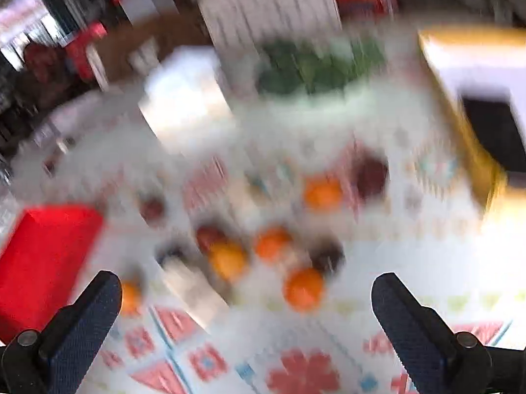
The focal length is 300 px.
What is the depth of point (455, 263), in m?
0.200
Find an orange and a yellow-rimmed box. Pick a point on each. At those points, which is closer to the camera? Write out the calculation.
Orange: at (304, 287), depth ≈ 21.4 cm
Yellow-rimmed box: at (476, 53), depth ≈ 34.5 cm
Compare the depths: 21.4 < 34.5
Closer: orange
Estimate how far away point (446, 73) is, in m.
0.348
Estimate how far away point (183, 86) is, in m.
0.467
